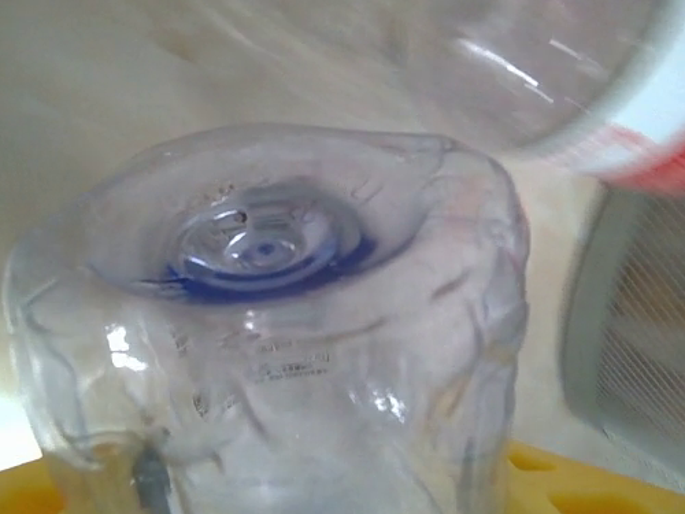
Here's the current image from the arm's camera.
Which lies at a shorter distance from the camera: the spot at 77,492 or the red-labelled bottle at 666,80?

the spot at 77,492

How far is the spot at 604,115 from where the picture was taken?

9.9 cm

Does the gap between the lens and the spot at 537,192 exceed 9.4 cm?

yep

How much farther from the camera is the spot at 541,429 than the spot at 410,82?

12.2 cm

